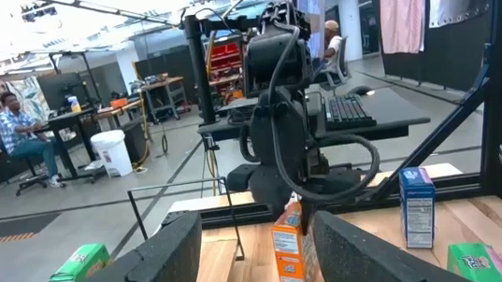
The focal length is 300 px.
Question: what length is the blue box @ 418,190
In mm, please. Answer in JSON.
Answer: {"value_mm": 137}

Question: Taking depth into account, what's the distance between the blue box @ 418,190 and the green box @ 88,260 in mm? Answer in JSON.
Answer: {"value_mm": 507}

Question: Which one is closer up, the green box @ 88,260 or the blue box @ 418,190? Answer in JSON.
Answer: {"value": "green box"}

